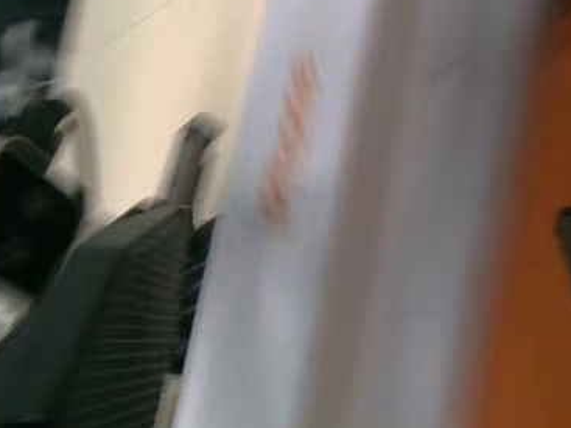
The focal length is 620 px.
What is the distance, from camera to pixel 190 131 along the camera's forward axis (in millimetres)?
243

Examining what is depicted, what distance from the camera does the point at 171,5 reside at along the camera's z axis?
17.34 inches

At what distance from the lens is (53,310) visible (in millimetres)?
68

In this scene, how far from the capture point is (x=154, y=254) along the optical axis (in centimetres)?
8.5

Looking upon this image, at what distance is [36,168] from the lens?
0.688 ft

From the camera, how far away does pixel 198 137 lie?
0.24 meters

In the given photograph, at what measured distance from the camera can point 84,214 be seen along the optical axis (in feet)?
0.74

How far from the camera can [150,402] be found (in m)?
0.08

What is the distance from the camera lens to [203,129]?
243mm
